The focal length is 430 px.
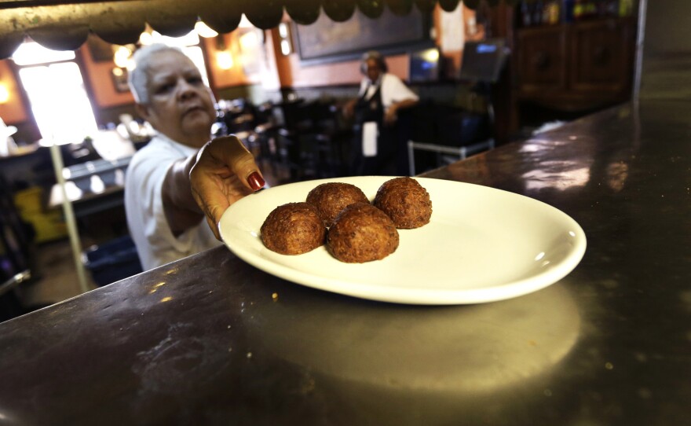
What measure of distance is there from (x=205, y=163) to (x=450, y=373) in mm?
880

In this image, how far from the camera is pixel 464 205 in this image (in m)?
0.82

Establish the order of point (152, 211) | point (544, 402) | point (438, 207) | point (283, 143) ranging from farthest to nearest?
point (283, 143) > point (152, 211) > point (438, 207) > point (544, 402)

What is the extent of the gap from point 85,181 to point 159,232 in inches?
142

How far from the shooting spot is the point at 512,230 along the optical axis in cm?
70

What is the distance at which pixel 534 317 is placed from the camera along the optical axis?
561 millimetres

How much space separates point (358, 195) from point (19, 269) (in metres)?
4.16

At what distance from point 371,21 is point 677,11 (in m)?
4.51

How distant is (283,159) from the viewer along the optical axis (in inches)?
328

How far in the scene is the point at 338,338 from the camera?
0.55 metres

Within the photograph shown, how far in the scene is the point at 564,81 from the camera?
3969mm

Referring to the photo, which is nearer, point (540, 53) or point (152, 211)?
point (152, 211)

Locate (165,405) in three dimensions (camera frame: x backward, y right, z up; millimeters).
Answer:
(-470, -198, -211)

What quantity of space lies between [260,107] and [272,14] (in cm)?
811

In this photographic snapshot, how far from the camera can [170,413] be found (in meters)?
0.46

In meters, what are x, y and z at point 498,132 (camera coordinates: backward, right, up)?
(-4.80, 1.71, 0.90)

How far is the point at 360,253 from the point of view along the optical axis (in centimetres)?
65

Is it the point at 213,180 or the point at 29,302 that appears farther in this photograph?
the point at 29,302

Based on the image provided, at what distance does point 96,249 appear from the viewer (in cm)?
284

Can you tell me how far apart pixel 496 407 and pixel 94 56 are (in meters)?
12.2

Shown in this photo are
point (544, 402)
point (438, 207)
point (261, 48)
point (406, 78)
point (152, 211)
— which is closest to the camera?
point (544, 402)

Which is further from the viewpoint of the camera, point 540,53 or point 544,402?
point 540,53

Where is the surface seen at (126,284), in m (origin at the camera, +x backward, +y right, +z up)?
(-0.74, -0.38, -0.12)
